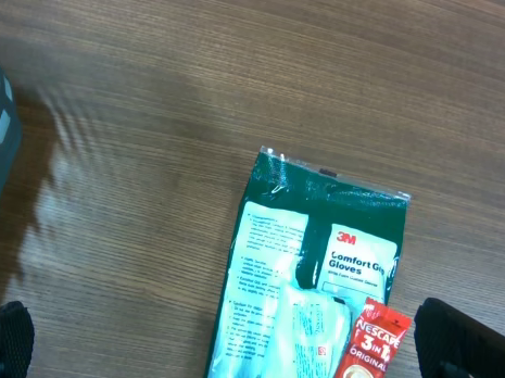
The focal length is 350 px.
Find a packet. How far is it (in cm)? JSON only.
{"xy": [381, 325], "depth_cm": 23.3}
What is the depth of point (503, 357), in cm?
6.7
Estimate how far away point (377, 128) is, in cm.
32.9
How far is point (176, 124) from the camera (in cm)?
30.2
